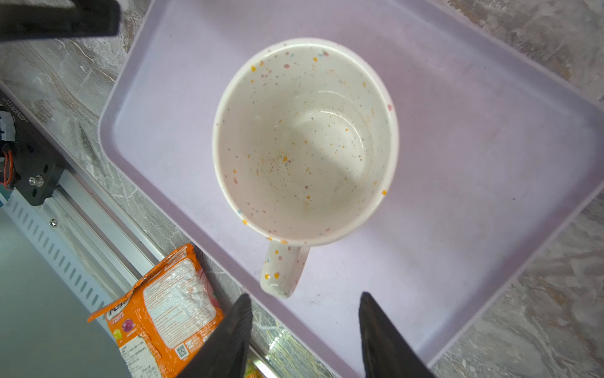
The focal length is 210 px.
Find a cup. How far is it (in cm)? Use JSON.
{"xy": [305, 138], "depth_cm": 17.7}
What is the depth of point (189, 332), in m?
0.202
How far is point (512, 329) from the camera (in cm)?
17.0
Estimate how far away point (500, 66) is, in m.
0.157
